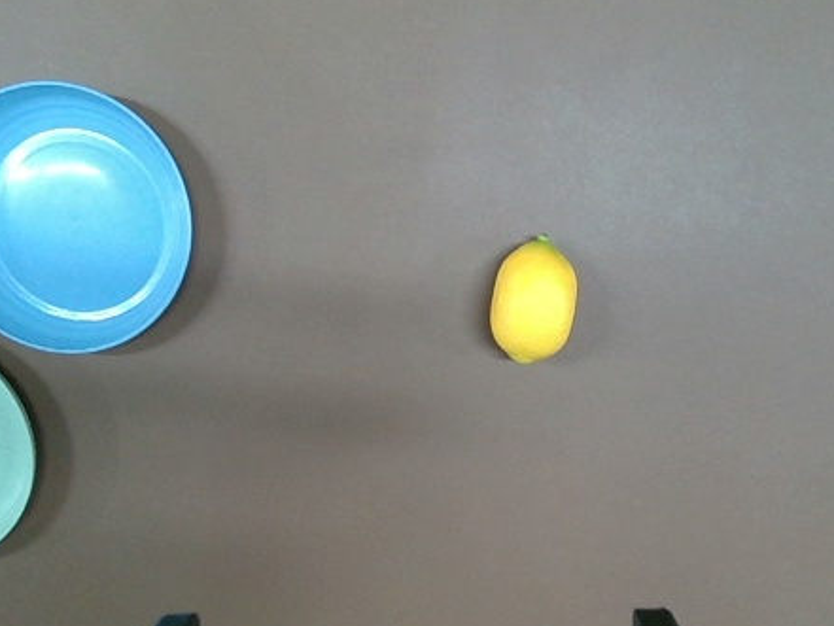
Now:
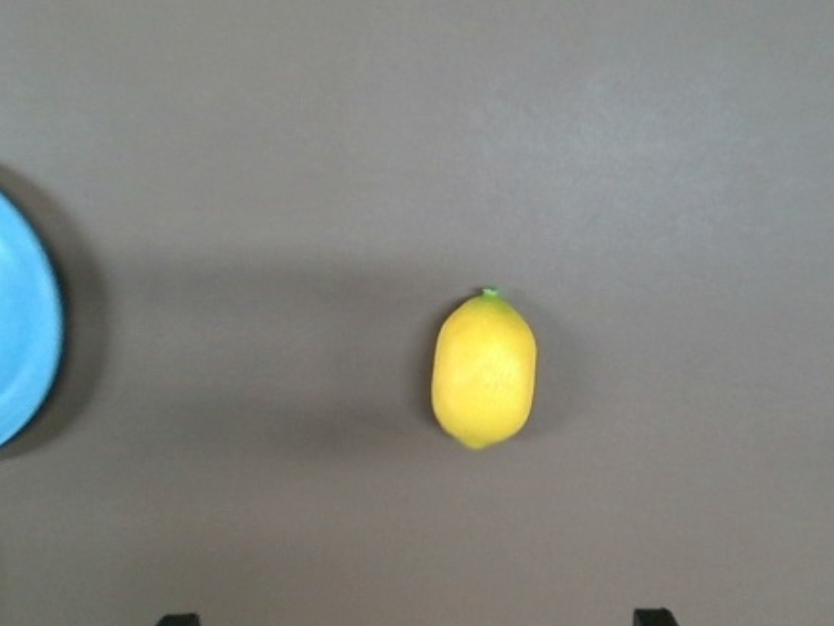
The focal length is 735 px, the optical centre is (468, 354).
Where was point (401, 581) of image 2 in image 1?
[448, 477]
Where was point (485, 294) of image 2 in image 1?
[539, 239]
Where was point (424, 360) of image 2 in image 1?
[486, 288]
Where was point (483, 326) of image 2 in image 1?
[537, 262]
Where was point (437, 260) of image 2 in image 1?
[500, 211]
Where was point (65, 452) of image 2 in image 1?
[177, 351]
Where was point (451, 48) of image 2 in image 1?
[525, 40]
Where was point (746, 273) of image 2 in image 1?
[748, 239]
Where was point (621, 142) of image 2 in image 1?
[655, 126]
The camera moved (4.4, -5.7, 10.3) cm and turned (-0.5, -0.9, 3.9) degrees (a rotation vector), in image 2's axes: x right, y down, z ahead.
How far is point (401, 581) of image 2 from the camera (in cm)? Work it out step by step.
In image 1: (448, 477)
Lens distortion: small
With the camera's turn undone = (448, 477) rotated by (0.5, 0.9, -3.9) degrees = (468, 471)
Shift in y = 471 − 581 = -110 px
Pixels from centre = 471 − 354 = 117 px
Depth = (focal length × move down − pixels from centre × move ahead) / shift = (735 × (-5.7) − 117 × 10.3) / (-110) = (-4189.5 − 1205.1) / (-110) = -5394.6 / (-110) = 49.0 cm
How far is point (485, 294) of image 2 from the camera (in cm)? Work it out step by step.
In image 1: (539, 239)
Lens distortion: small
With the camera's turn undone = (539, 239) rotated by (0.5, 0.9, -3.9) degrees = (543, 227)
Shift in y = 227 − 294 = -67 px
Pixels from centre = 227 − 354 = -127 px
Depth = (focal length × move down − pixels from centre × move ahead) / shift = (735 × (-5.7) − (-127) × 10.3) / (-67) = (-4189.5 − (-1308.1)) / (-67) = -2881.4 / (-67) = 43.0 cm
